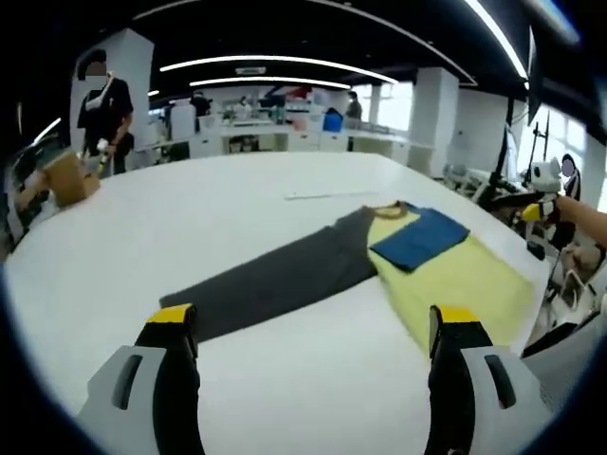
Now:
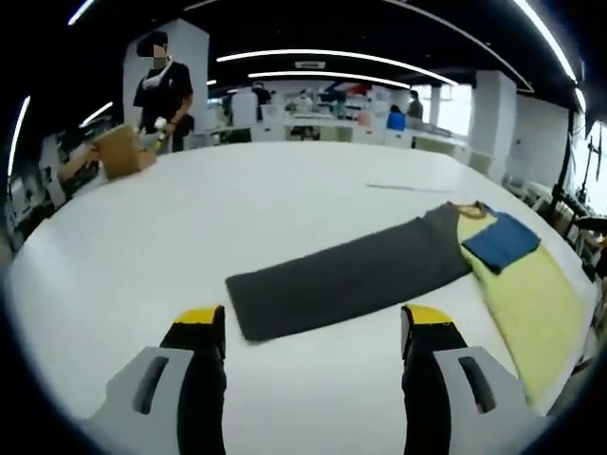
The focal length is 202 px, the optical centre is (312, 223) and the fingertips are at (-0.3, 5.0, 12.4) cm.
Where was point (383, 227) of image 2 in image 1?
[295, 237]
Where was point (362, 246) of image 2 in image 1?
[271, 259]
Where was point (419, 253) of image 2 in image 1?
[323, 261]
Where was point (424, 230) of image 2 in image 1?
[331, 239]
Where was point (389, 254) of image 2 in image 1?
[293, 265]
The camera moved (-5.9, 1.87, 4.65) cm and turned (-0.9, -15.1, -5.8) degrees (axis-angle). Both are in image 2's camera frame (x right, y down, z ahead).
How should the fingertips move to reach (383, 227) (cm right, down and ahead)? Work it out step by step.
In image 1: (295, 237)
Lens distortion: too large to triangulate
Depth by eye ≈ 31.6 cm
Right of the camera ≈ 11.7 cm
Down from the camera ≈ 0.6 cm
From the fingertips = (right, down, depth) − fingertips = (11.7, 0.6, 31.6) − (-0.3, 5.0, 12.4) = (12.0, -4.4, 19.2) cm
Would the fingertips close on that exact spot? no
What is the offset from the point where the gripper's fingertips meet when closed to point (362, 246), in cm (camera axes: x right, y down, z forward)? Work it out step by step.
In image 1: (271, 259)
Lens distortion: too large to triangulate
Depth by eye ≈ 27.1 cm
Right of the camera ≈ 7.0 cm
Down from the camera ≈ 3.3 cm
From the fingertips = (right, down, depth) − fingertips = (7.0, 3.3, 27.1) − (-0.3, 5.0, 12.4) = (7.3, -1.7, 14.7) cm
Would the fingertips close on that exact spot? no
